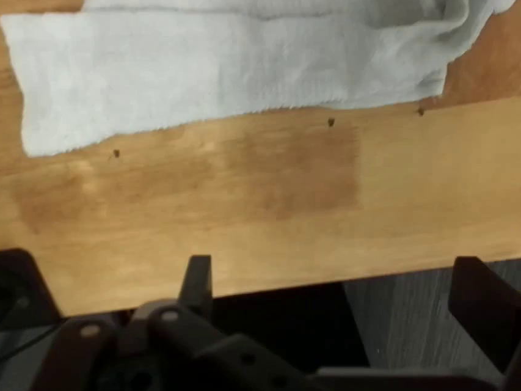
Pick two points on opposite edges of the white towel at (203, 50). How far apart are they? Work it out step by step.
Real span ≈ 31.3 cm
Edge pixels: (17, 79), (509, 5)
Span in pixels = √((509 - 17)² + (79 - 5)²) = 498 px
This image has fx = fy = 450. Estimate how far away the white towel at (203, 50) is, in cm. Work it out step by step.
Distance from the camera = focal length × real span / span in pixels = 450 × 31.3 / 498 = 28.3 cm
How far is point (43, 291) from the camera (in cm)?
38.4
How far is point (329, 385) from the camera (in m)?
0.09
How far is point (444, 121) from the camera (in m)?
0.32
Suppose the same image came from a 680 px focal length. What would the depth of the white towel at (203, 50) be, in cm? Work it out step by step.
Distance from the camera = focal length × real span / span in pixels = 680 × 31.3 / 498 = 42.7 cm
